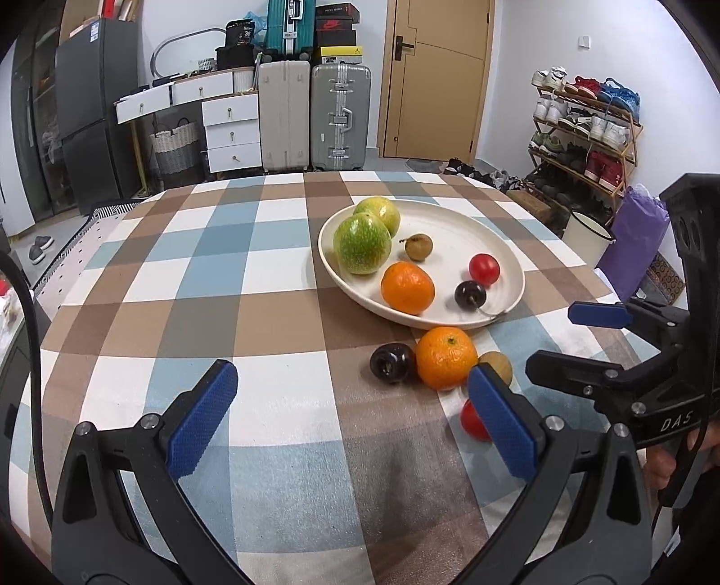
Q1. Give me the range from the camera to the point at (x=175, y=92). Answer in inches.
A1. Its depth is about 41.4 in.

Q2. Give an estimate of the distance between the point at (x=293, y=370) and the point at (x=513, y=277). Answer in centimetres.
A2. I get 21.2 cm.

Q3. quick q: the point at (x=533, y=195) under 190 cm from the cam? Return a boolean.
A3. True

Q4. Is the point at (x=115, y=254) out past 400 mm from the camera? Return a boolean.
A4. False

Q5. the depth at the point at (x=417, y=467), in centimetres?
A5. 12.6 cm from the camera.

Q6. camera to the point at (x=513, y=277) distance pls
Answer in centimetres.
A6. Estimated at 23.4 cm.

